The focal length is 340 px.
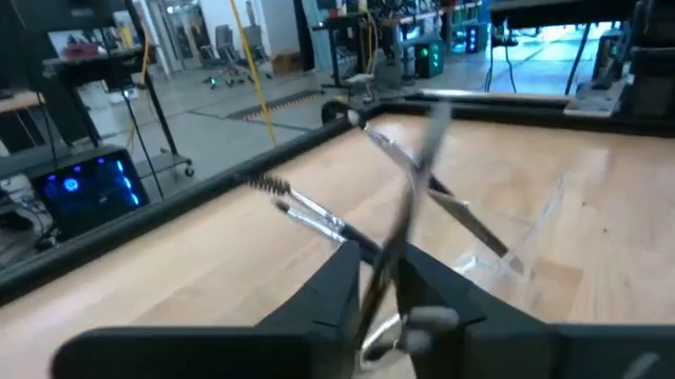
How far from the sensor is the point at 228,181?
43.1 centimetres

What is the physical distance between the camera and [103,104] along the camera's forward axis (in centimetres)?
323.8

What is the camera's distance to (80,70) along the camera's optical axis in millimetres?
2139

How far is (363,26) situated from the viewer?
4224 mm

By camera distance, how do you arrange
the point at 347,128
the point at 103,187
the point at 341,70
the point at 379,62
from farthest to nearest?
1. the point at 341,70
2. the point at 379,62
3. the point at 103,187
4. the point at 347,128

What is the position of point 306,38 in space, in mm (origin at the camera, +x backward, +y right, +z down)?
(-5194, -512, -2373)

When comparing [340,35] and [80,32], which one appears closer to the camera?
[80,32]

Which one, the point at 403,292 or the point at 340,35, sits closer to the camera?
the point at 403,292

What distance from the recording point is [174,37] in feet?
15.854

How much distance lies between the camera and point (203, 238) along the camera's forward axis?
0.334 metres

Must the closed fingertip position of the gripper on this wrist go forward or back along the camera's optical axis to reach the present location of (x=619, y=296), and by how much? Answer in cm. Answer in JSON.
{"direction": "forward", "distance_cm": 10.1}

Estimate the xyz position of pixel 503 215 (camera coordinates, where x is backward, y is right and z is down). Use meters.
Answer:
(-0.303, 0.146, 0.019)

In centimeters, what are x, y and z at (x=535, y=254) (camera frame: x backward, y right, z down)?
(-25.4, 14.6, 4.6)

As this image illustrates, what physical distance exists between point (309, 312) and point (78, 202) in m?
2.464

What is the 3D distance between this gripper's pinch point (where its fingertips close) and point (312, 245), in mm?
196

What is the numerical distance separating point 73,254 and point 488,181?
41.0 cm

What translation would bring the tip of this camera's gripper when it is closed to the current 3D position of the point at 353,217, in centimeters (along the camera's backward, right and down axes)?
(-22.3, 0.3, 0.4)

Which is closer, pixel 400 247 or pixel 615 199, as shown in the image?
pixel 400 247

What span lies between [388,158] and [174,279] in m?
0.286

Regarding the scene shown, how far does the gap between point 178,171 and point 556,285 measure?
292.0 centimetres

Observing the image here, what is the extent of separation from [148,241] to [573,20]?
94.5 centimetres

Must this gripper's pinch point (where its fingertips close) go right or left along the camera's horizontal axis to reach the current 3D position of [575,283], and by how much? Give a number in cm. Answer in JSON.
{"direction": "right", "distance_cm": 14.6}

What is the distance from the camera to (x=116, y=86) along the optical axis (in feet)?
7.256

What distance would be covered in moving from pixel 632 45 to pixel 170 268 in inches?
21.40

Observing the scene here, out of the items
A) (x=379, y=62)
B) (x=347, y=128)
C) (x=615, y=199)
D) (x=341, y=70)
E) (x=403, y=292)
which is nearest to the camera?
(x=403, y=292)

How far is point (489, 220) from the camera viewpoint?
29.8 centimetres

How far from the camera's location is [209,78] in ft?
17.307
